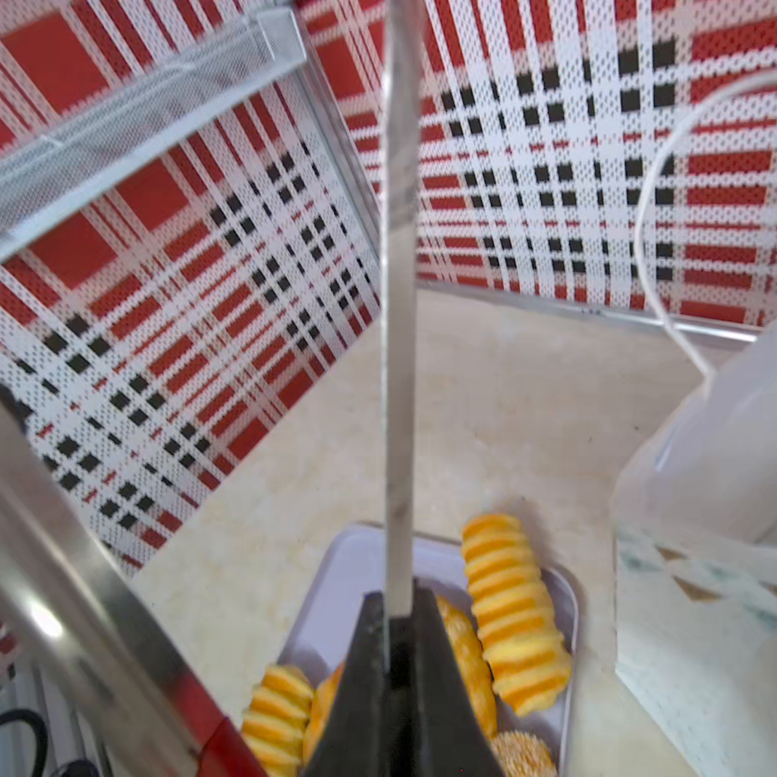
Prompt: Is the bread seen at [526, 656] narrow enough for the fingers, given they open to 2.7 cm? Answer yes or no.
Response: No.

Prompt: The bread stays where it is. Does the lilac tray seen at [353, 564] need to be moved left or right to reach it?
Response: right

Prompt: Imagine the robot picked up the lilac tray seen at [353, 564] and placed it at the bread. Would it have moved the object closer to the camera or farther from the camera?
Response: closer

